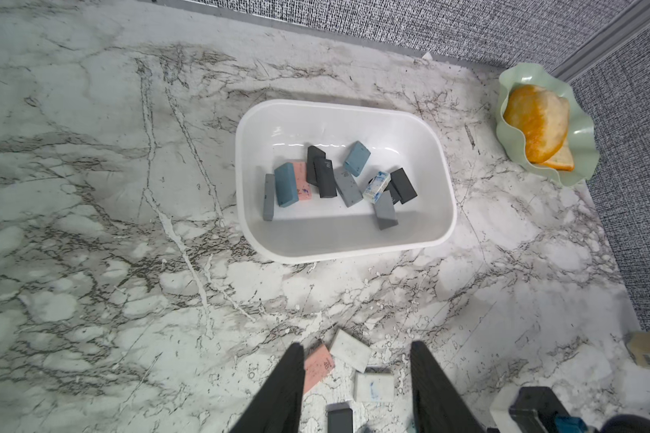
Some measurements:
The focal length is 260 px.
Is it the pink eraser at (300,166) or the white eraser at (349,349) that is farther from the gripper's fingertips? Return JSON.
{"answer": "pink eraser"}
Please determine whether the blue eraser at (359,155) is within 120 mm of the gripper's fingertips in straight-line distance. Return JSON.
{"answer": false}
